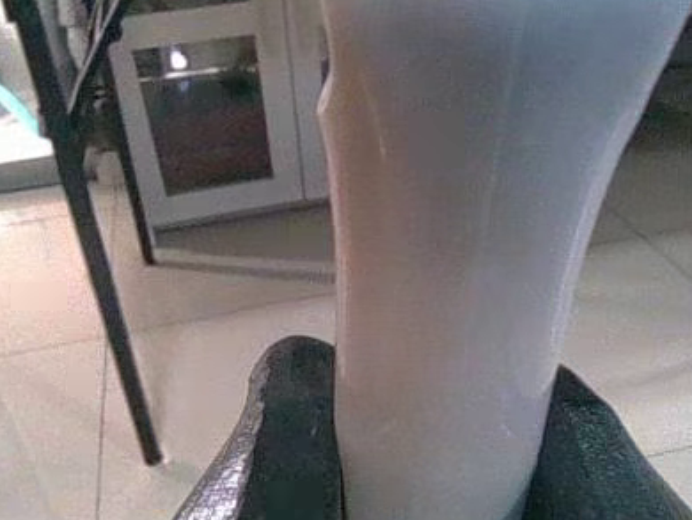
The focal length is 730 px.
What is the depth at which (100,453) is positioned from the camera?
3.253 feet

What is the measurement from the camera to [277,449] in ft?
0.211

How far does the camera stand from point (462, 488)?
63 mm

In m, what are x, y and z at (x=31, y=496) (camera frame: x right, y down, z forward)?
(-0.413, 0.310, 0.937)

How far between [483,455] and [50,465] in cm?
103.8

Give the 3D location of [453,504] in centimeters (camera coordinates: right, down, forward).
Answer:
(1.0, 2.2, 6.4)

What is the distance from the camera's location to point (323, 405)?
70 millimetres

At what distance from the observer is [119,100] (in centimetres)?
127.9

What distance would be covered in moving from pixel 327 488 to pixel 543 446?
0.079 ft

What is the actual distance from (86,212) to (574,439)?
80.2 cm

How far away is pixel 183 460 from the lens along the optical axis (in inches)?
38.05

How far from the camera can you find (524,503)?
0.229ft

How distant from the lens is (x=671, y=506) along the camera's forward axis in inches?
2.48

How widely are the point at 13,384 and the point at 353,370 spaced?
3.933 ft

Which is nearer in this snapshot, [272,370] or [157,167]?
[272,370]

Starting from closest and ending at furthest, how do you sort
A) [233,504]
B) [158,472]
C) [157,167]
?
[233,504]
[158,472]
[157,167]

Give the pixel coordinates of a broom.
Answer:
[467, 238]

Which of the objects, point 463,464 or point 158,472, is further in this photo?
point 158,472
